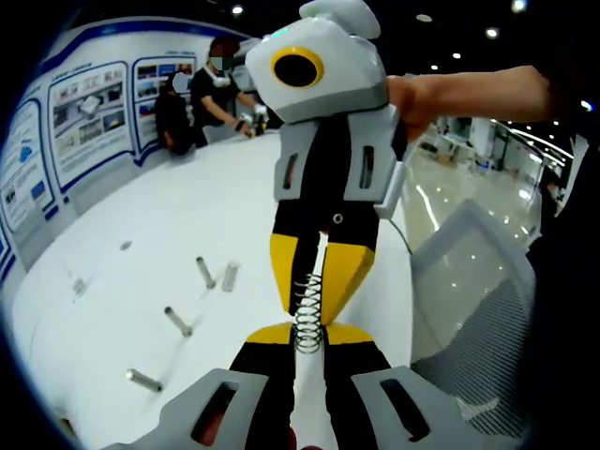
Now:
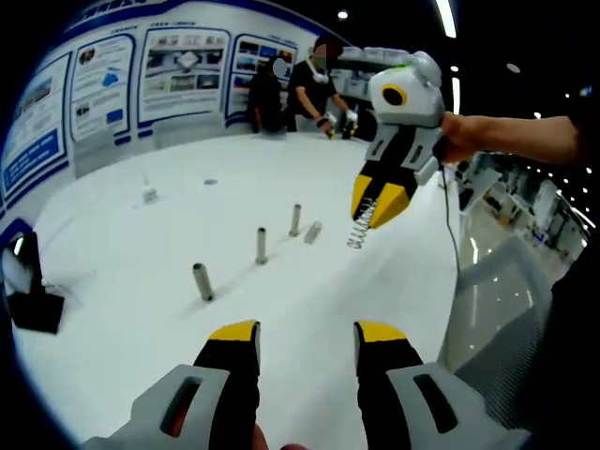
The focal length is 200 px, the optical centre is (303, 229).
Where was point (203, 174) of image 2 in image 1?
[119, 238]
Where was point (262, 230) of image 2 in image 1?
[169, 309]
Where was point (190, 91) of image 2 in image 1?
[99, 136]
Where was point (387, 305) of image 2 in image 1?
hidden
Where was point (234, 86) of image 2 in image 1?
[140, 116]
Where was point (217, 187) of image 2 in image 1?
[132, 250]
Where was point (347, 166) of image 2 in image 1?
[261, 169]
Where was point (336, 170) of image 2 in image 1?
[249, 178]
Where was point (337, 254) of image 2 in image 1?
[261, 294]
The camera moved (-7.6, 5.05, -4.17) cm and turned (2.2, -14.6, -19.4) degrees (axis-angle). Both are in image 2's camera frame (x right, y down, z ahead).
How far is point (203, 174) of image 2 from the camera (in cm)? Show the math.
Match in image 1: (119, 238)
Lens distortion: too large to triangulate
Estimated depth ≈ 51.3 cm
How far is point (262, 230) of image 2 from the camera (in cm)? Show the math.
Match in image 1: (169, 309)
Lens distortion: too large to triangulate
Estimated depth ≈ 25.6 cm
